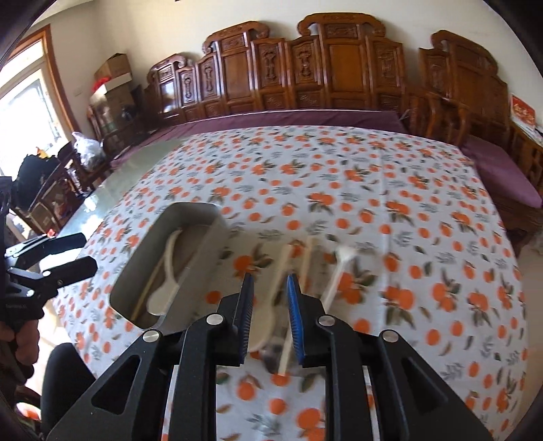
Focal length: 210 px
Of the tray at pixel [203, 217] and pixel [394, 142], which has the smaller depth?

The tray at pixel [203, 217]

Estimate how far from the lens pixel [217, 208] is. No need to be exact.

31 centimetres

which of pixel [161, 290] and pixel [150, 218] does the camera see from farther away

Pixel [150, 218]

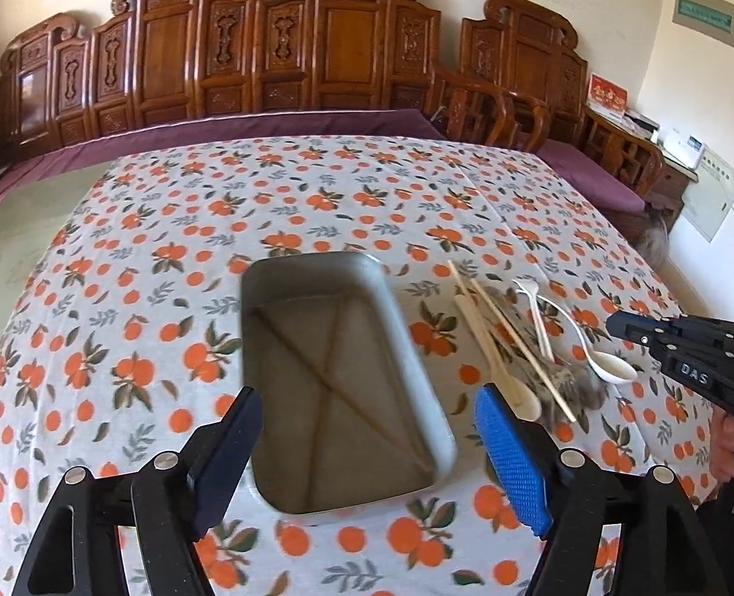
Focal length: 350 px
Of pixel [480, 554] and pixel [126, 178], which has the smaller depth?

Pixel [480, 554]

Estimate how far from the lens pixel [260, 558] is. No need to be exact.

17 centimetres

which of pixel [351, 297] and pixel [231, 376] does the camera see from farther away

Pixel [351, 297]

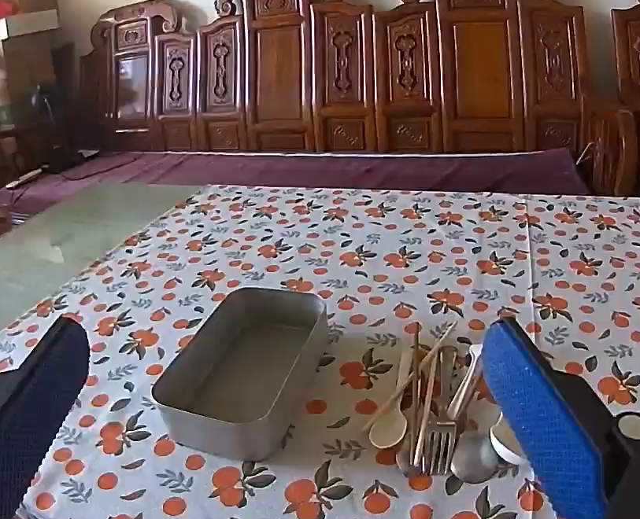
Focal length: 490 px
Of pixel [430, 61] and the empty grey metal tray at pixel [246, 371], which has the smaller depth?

The empty grey metal tray at pixel [246, 371]

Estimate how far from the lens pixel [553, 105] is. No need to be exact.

134 centimetres

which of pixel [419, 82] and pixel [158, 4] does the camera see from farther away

Pixel [158, 4]

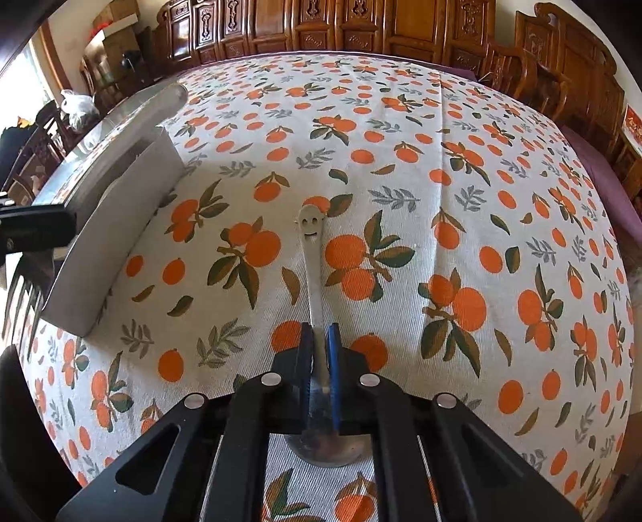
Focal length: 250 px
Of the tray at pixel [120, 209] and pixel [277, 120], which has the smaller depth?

The tray at pixel [120, 209]

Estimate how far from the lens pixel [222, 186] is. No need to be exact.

20 centimetres

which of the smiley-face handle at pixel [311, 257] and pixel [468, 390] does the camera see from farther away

The smiley-face handle at pixel [311, 257]

